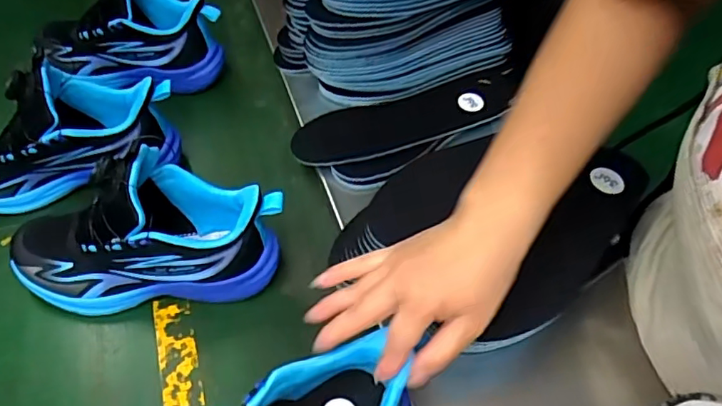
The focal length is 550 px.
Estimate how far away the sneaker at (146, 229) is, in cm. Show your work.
Edges: (12, 241), (281, 211)
Actual size across the view ~ 24.0 cm
Size in the image = sqrt((281 - 12)**2 + (241 - 211)**2) = 271 px
Depth = focal length * actual size / size in the image = 550 * 24.0 / 271 = 48.7 cm
